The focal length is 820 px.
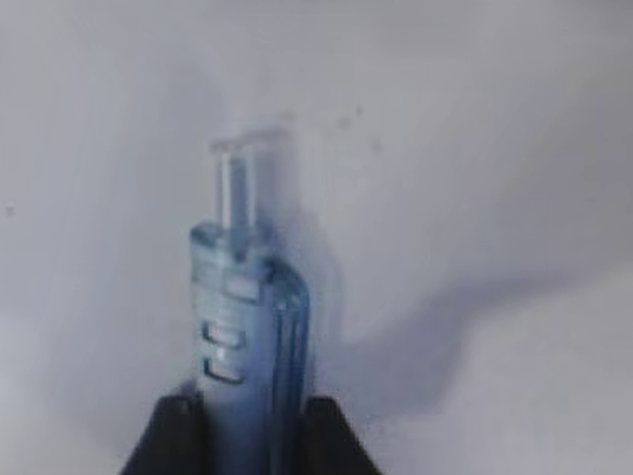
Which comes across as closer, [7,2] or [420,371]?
[7,2]

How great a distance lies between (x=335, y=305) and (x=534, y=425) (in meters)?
0.036

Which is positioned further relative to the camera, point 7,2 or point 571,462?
point 571,462

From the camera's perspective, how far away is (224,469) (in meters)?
0.114

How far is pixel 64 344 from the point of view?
0.116m

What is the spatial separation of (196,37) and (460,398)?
6.4cm

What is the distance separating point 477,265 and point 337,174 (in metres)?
0.024

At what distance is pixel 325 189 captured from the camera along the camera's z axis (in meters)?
0.112

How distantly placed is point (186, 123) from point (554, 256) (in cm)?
5.4

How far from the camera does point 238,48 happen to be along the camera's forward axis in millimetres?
105

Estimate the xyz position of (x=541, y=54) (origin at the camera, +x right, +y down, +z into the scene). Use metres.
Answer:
(0.028, -0.023, 0.109)

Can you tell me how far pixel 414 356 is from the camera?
0.398ft

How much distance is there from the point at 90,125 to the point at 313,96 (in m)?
0.030

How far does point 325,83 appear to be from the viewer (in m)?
0.108

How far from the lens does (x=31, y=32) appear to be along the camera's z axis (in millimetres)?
103

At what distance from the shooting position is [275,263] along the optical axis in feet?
0.369

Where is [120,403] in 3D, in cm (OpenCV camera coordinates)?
(-2.9, 2.5, 12.0)

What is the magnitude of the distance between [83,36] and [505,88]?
0.055 metres

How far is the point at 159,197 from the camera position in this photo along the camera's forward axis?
0.111 m

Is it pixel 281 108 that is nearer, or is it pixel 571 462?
pixel 281 108

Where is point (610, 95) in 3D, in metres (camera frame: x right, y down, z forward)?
(0.038, -0.018, 0.111)
